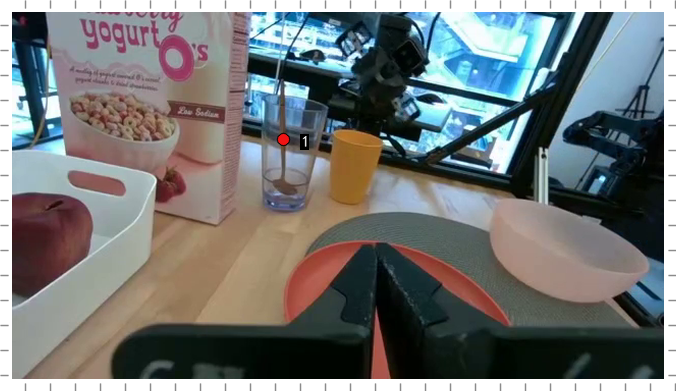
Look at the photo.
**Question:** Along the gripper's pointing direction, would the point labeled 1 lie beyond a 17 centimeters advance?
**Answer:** yes

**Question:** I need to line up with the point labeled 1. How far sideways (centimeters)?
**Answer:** left: 8.4

